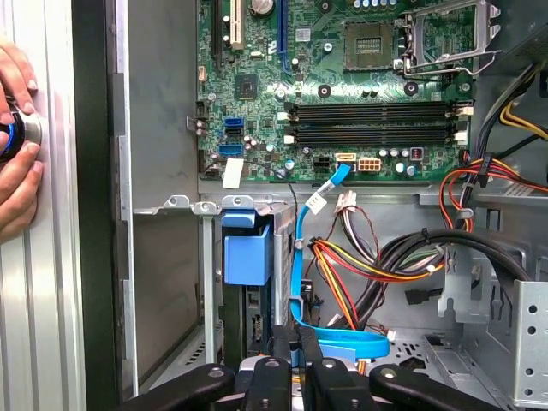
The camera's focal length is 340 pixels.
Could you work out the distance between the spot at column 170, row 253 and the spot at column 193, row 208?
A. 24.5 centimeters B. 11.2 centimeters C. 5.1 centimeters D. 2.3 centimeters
B
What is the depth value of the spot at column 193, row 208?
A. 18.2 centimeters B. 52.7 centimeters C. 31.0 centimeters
A
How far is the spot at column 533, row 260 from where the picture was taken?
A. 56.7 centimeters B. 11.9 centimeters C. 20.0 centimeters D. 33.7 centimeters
C
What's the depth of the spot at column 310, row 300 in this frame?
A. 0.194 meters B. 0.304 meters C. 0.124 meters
B
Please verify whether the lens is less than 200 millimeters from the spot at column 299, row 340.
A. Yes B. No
A
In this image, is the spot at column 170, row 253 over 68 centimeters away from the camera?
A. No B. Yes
A
